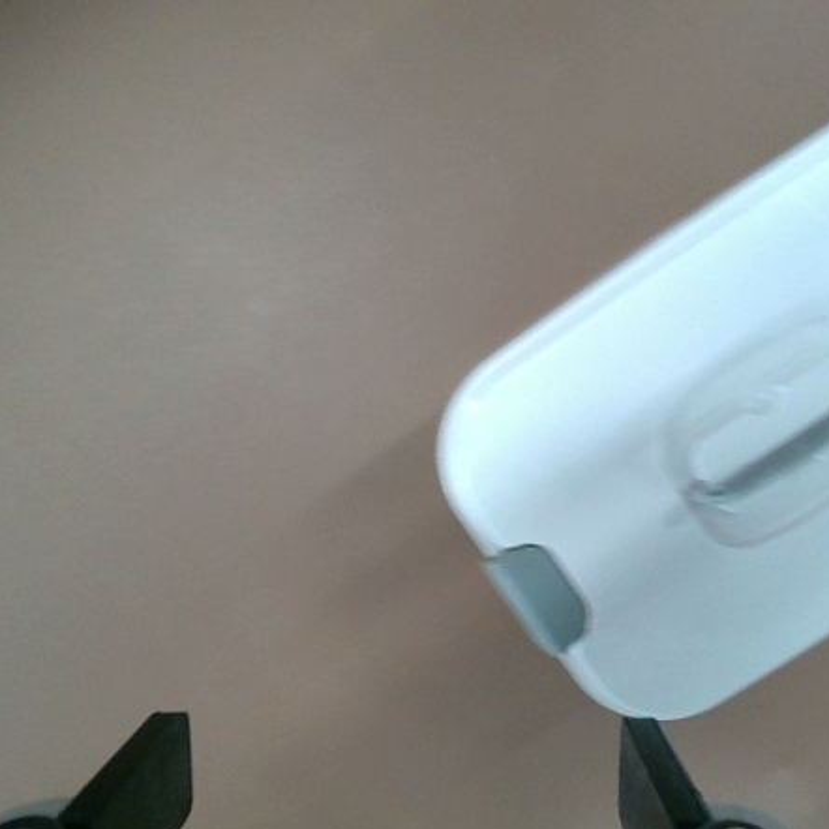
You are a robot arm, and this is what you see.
If the image is revealed gradually from the bottom up, which of the white lid or the grey clip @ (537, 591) appears first?
Answer: the grey clip
Is the strip of image to the left of the white lid wider than the strip to its right?
Answer: yes
If sunlight bounced off a mirror at the grey clip and landed on the white lid, which way in the frame would the reflected light travel, right or left?
Answer: right
